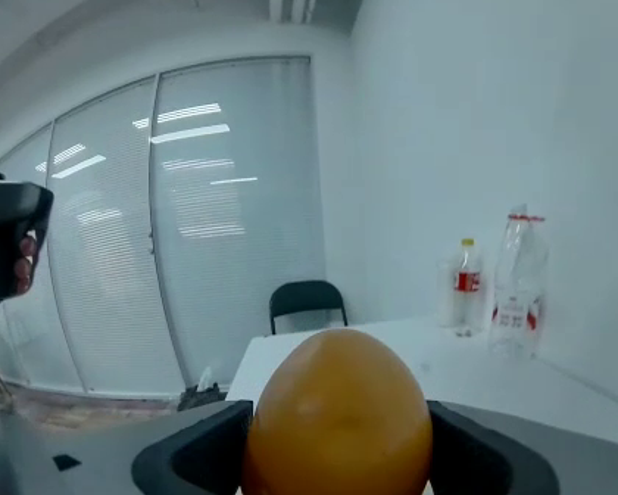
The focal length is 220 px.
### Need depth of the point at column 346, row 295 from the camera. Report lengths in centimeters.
147.8

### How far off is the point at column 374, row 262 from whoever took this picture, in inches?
48.8

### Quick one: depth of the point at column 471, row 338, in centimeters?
43.9

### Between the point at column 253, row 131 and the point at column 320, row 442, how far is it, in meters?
1.726

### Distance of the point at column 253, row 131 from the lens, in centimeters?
150.1

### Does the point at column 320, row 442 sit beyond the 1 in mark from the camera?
yes

